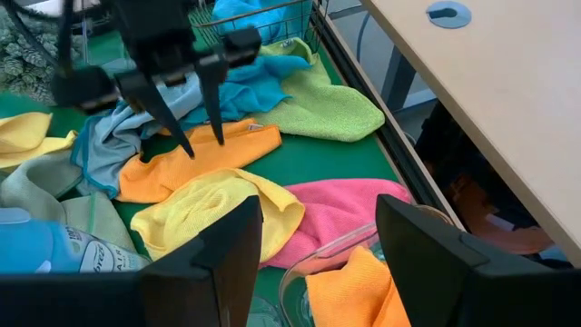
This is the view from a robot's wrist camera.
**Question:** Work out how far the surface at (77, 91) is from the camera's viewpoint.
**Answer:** 24.7 cm, roughly.

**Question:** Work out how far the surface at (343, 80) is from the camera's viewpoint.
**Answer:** 50.1 cm, roughly.

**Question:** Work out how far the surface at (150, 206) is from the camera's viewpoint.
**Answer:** 38.6 cm, roughly.

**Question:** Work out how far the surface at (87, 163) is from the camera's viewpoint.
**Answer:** 42.5 cm, roughly.

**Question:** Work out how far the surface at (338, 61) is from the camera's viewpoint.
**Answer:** 51.9 cm, roughly.

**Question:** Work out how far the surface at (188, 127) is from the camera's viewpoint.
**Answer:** 42.7 cm, roughly.

